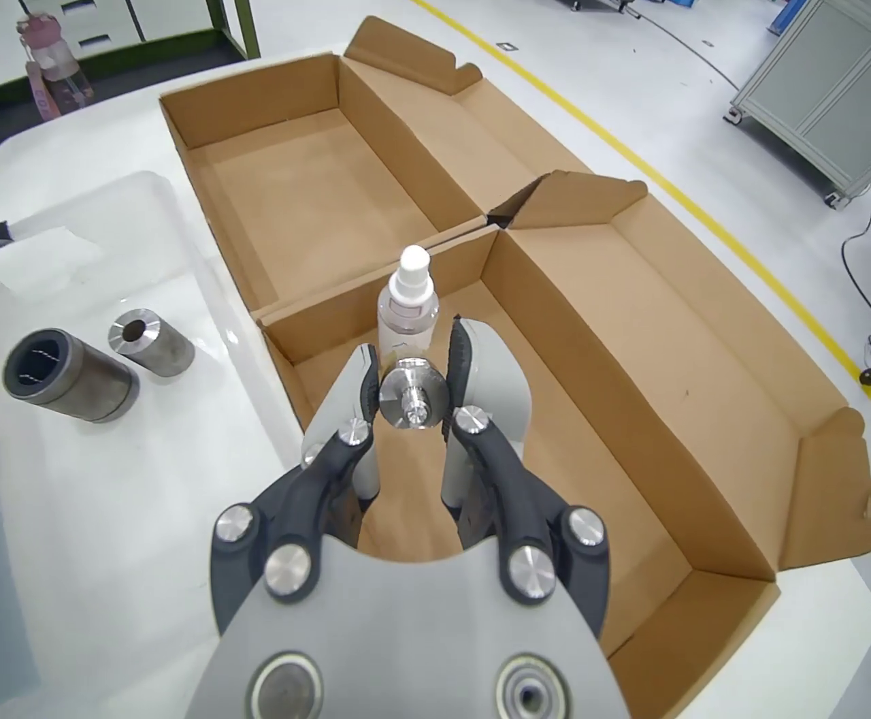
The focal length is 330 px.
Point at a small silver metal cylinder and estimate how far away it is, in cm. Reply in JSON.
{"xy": [143, 338], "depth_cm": 23.3}
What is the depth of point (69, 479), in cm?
23.2
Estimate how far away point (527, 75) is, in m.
1.827
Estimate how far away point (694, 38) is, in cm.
282.0
